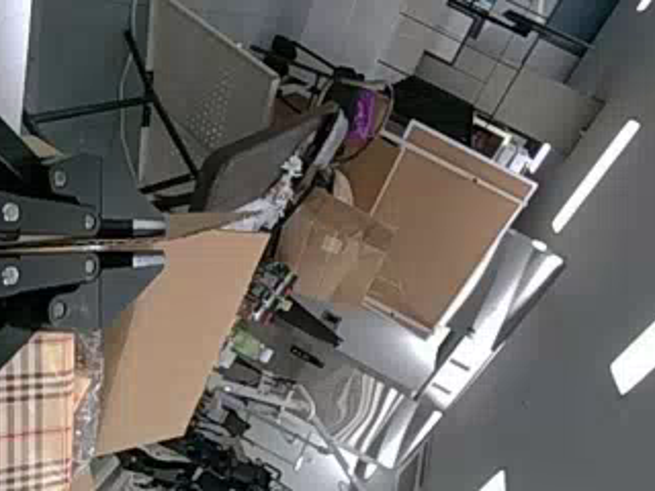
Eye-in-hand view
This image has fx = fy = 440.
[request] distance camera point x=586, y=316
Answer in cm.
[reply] 312.3 cm
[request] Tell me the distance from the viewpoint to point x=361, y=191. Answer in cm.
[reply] 297.0 cm
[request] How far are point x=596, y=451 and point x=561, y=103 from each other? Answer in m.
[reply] 4.583 m
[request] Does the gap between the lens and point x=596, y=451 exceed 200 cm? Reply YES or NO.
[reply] YES
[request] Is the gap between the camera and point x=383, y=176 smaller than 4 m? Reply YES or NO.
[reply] YES
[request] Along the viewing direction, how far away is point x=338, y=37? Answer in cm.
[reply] 272.8 cm
